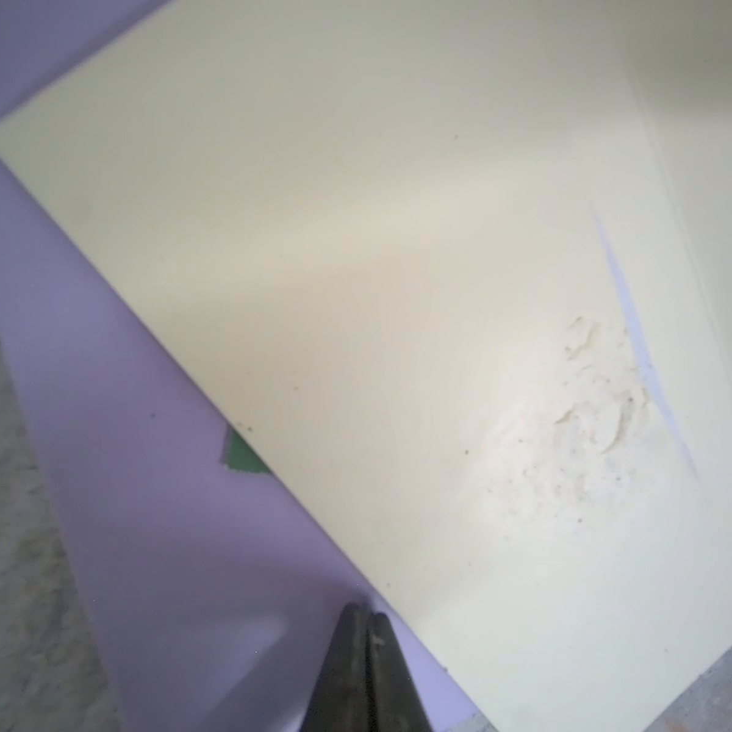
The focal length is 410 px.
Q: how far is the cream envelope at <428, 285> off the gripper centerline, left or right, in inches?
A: right by 0.6
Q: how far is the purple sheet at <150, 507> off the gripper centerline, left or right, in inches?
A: left by 1.5
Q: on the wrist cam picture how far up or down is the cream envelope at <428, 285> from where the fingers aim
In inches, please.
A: up by 2.7
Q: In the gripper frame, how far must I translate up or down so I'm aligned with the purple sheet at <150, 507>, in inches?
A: up by 1.4
